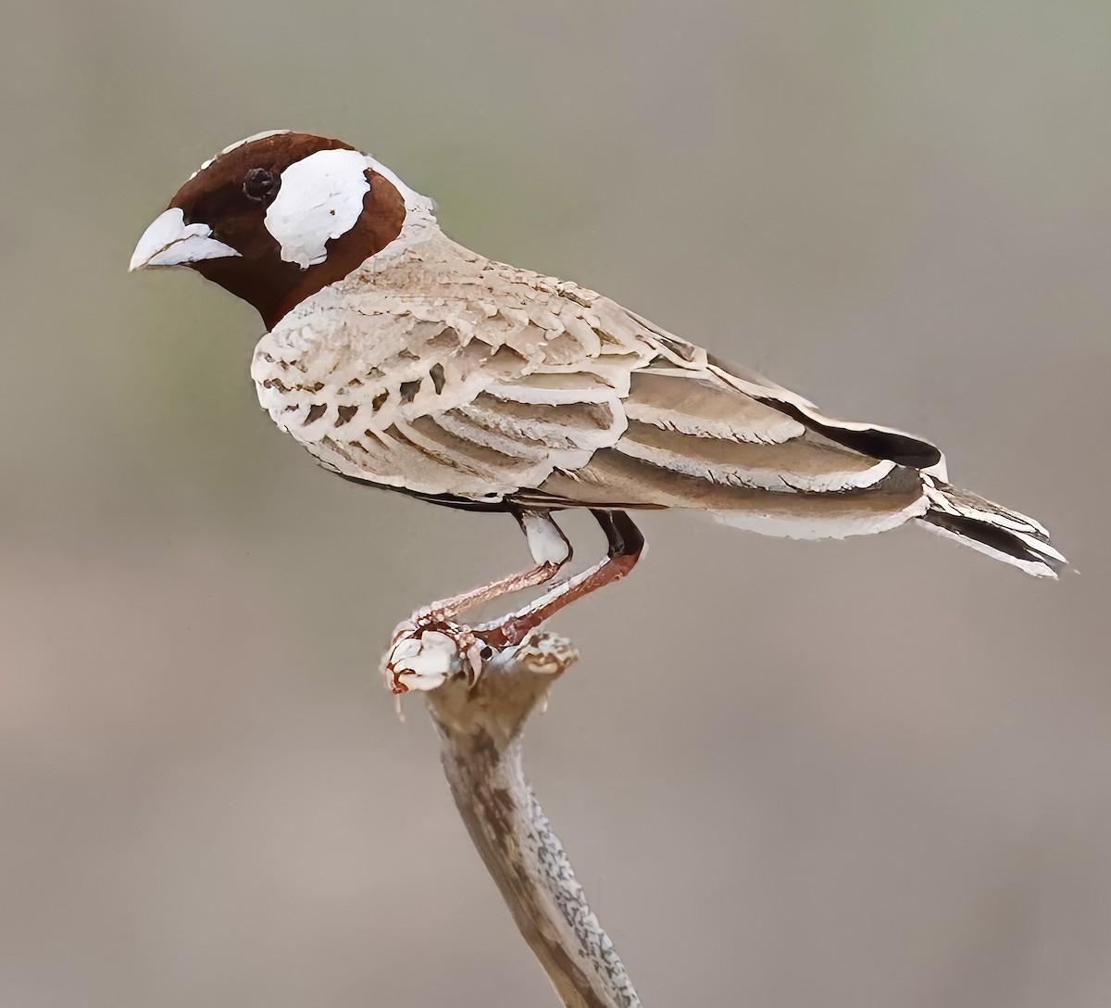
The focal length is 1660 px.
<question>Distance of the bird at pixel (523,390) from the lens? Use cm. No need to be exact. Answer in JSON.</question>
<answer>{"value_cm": 20}</answer>
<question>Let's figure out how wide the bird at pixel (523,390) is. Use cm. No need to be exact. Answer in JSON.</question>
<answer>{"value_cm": 5}</answer>
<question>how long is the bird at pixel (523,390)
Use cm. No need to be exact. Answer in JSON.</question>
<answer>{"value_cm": 12}</answer>
